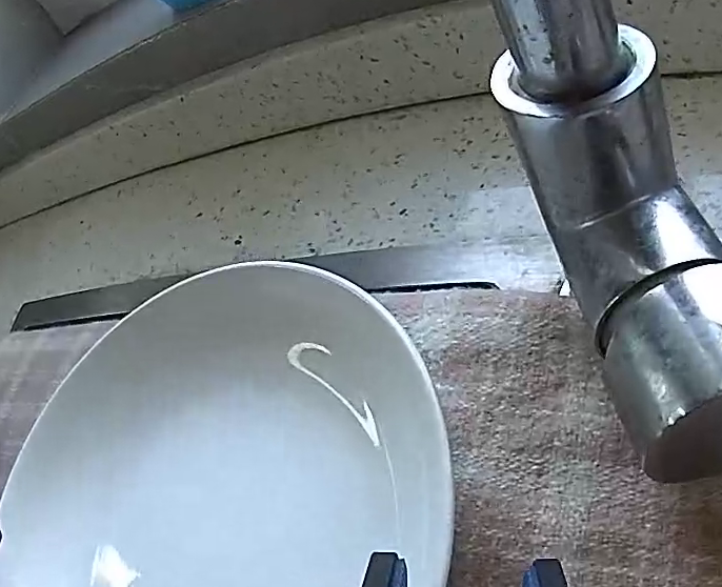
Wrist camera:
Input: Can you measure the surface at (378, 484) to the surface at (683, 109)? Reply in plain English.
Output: The vector from the surface at (378, 484) to the surface at (683, 109) has a length of 19.8 centimetres.
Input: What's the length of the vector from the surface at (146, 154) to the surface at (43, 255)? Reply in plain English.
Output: The direct distance between the surface at (146, 154) and the surface at (43, 255) works out to 12.3 centimetres.
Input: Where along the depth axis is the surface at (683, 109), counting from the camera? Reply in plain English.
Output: Along the camera's viewing axis, the surface at (683, 109) is 24.2 centimetres out.
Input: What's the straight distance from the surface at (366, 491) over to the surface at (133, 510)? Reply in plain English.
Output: The distance of the surface at (366, 491) from the surface at (133, 510) is about 9.5 centimetres.
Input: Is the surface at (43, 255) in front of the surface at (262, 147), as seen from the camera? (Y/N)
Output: N
